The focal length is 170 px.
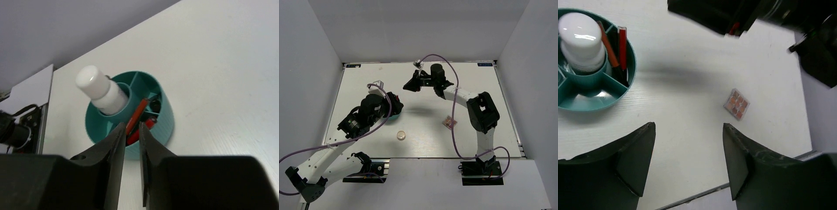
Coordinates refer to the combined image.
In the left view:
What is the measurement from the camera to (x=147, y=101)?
0.25 meters

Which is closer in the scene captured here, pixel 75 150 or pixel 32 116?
pixel 75 150

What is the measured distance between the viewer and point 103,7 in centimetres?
54.3

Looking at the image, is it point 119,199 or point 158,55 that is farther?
point 158,55

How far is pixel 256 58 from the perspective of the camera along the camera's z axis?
0.33m

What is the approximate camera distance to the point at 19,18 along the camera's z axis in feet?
1.72

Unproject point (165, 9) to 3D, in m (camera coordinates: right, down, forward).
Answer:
(0.082, -0.308, 0.535)

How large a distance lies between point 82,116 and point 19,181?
44.2 cm

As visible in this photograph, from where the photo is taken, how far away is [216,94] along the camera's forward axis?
329 millimetres

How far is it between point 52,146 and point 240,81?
1.526 feet

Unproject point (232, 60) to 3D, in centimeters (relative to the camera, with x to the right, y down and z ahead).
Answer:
(19.3, -9.7, 35.0)

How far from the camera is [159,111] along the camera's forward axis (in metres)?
0.26

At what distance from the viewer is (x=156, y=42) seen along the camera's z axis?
1.560ft

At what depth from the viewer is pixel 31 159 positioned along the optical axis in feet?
0.11

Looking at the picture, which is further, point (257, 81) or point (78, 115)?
point (78, 115)

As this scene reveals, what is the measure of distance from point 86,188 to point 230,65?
14.78 inches

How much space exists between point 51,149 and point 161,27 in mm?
459

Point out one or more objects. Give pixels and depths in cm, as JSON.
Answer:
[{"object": "white bottle", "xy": [100, 87], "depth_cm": 21.6}, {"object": "teal tub", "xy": [162, 127], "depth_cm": 26.1}]
